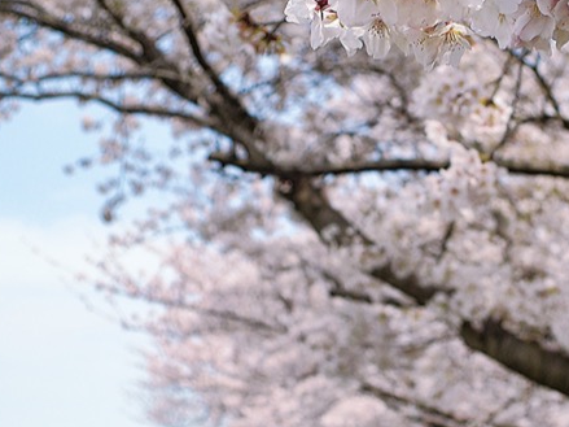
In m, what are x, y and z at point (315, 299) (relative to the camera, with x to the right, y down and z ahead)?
(0.38, 1.00, 11.51)

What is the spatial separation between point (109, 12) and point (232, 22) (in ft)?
5.77

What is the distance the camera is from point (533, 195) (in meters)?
6.67

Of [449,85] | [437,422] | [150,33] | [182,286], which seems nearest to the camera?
[449,85]

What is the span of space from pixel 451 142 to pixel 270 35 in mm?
1158

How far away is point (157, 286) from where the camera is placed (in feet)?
51.4

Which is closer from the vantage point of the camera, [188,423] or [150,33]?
[150,33]

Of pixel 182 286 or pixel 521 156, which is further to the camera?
pixel 182 286

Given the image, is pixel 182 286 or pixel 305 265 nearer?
pixel 305 265

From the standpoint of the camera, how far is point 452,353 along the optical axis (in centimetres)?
893

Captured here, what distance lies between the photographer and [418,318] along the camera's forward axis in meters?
6.20

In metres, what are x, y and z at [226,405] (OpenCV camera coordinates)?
(-1.19, 4.03, 20.90)

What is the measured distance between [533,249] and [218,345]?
13.5 metres

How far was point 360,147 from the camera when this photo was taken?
22.8ft

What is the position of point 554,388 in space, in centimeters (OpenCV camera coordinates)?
(151, 98, 537)

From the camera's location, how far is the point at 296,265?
33.4 ft

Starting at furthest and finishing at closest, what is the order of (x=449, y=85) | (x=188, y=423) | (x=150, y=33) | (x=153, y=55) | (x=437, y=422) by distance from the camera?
(x=188, y=423) → (x=437, y=422) → (x=150, y=33) → (x=153, y=55) → (x=449, y=85)

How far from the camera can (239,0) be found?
860 centimetres

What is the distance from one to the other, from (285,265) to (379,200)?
14.7 ft

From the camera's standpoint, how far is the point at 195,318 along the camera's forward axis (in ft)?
51.7

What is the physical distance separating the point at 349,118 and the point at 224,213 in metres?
2.04

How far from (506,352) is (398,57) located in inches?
89.0

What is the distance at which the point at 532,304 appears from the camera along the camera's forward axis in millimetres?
6014
